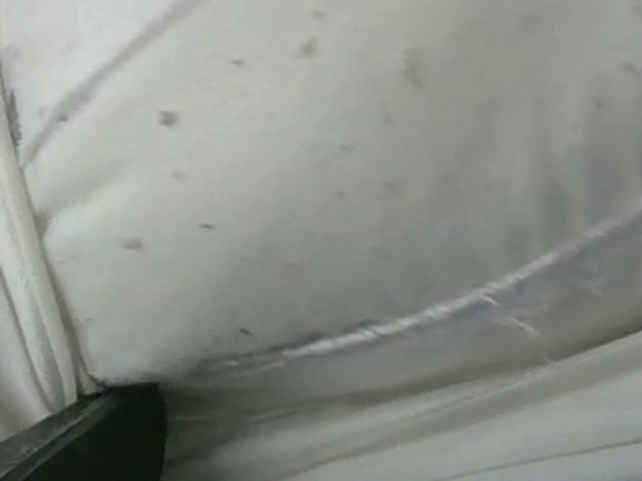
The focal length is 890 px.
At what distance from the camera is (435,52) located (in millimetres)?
99

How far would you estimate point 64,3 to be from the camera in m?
0.12

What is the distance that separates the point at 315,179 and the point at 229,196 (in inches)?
0.42

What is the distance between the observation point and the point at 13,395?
0.418 ft

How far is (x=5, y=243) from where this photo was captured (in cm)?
11.8

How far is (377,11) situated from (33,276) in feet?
0.18

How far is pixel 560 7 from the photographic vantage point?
0.10 meters

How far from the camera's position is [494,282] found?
0.10 metres

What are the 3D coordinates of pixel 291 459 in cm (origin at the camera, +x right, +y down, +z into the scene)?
(-0.4, 3.0, 12.0)

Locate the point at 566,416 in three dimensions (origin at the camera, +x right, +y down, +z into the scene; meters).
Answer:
(0.029, 0.020, 0.100)

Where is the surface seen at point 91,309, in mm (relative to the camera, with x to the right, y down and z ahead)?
(-29, 9, 117)

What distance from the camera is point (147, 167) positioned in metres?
0.11

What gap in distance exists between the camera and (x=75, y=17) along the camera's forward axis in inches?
4.49

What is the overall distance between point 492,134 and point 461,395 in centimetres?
3.2

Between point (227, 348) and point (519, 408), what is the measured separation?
0.04m

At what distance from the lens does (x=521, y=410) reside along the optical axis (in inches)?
4.09

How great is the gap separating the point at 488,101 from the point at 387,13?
0.049 feet
